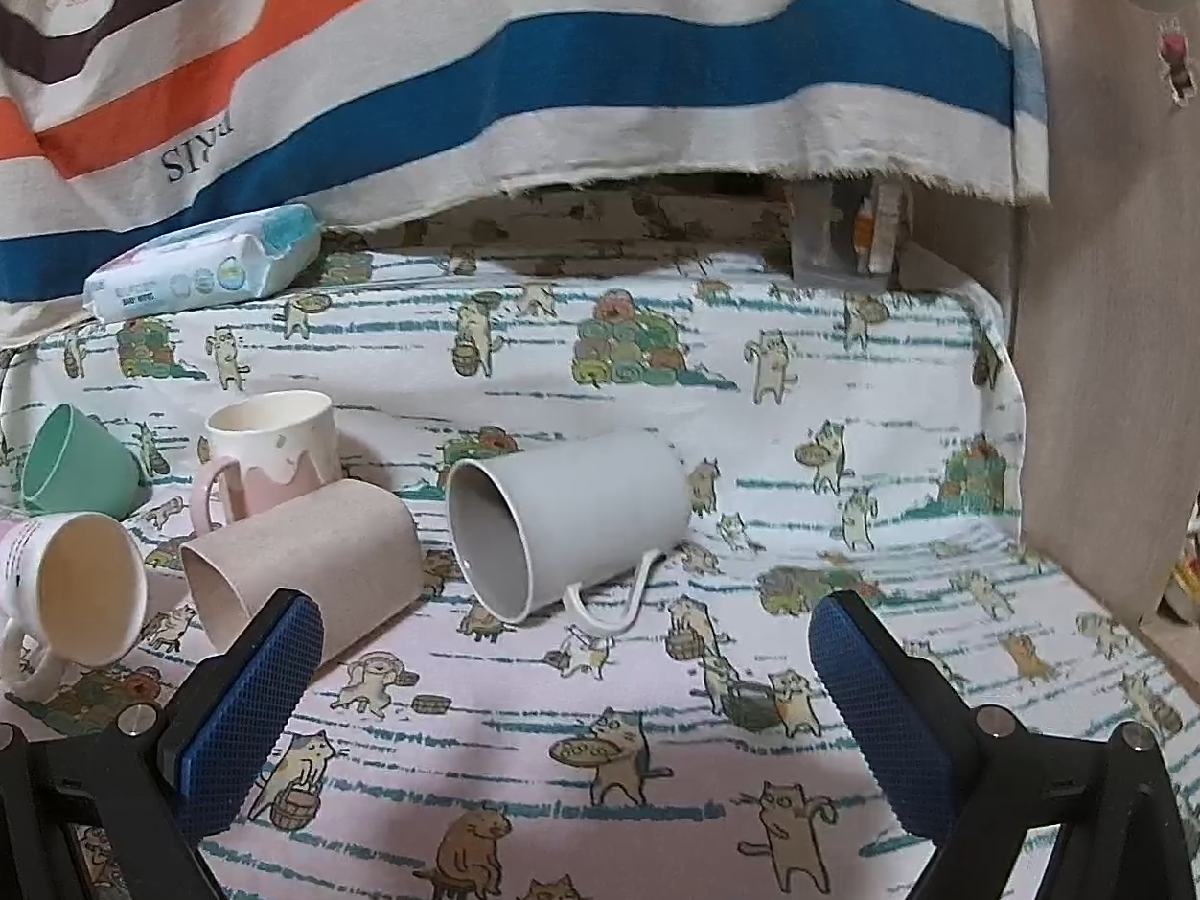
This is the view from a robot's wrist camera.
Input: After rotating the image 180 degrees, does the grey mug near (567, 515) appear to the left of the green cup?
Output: yes
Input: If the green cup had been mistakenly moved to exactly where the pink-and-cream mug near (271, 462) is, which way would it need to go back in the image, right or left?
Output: left
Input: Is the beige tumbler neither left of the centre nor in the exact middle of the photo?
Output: no
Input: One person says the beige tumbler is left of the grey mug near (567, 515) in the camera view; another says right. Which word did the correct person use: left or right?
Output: left
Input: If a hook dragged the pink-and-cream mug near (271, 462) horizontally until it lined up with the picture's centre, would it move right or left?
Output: right
